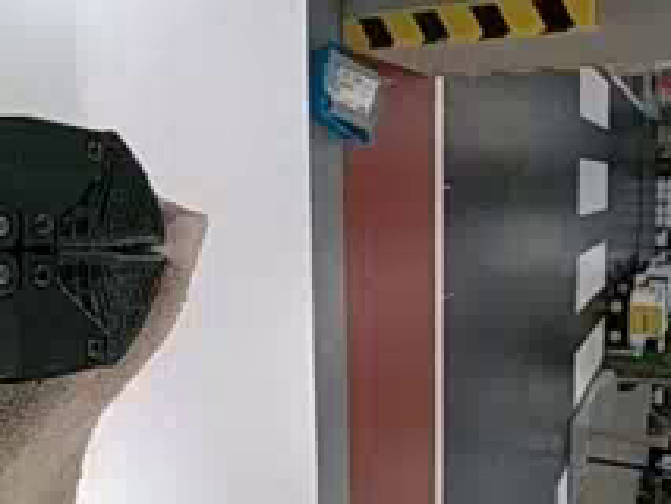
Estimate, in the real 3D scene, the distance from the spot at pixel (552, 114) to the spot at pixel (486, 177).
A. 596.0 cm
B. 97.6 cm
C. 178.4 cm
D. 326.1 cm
C. 178.4 cm
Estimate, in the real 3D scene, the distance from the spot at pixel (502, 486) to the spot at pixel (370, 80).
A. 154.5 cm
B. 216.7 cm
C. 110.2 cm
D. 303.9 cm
D. 303.9 cm
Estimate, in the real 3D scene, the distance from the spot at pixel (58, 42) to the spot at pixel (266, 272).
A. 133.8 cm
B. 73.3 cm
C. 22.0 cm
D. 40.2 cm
C. 22.0 cm
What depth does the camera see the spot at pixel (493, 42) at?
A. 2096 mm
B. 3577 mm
A. 2096 mm
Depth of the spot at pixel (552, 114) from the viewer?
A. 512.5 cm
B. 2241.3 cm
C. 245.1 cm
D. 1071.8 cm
A. 512.5 cm
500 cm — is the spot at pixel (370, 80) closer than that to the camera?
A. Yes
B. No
A. Yes
